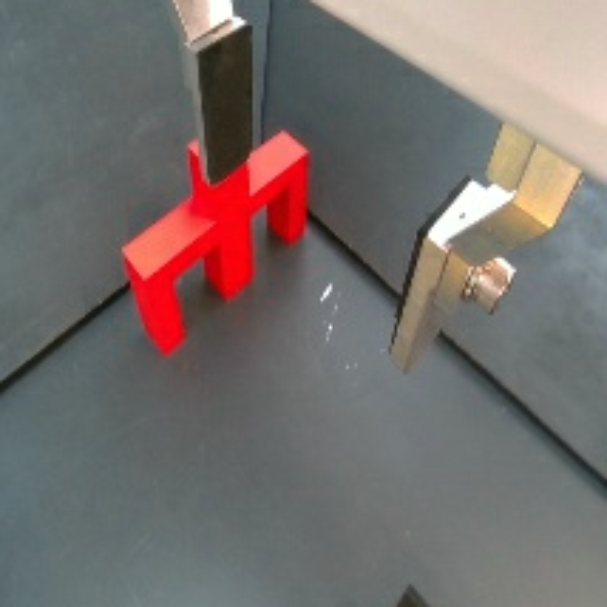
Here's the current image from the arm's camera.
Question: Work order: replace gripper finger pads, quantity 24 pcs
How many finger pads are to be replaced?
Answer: The work order calls for 24 pcs.

Question: Need depth of the point at (276, 381) from the camera. Measure in mm. Leave out the unit.
Answer: 337

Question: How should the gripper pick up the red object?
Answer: Grip its raised upright part

Question: What is the distance between the camera and the point at pixel (268, 503)? Measure in mm. Leave out the unit.
Answer: 291

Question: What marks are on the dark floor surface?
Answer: Small white specks and faint scuffs

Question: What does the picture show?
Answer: A robot gripper's two metal fingers are open above a dark surface, with a red, multi-legged object standing in the corner between two dark walls.

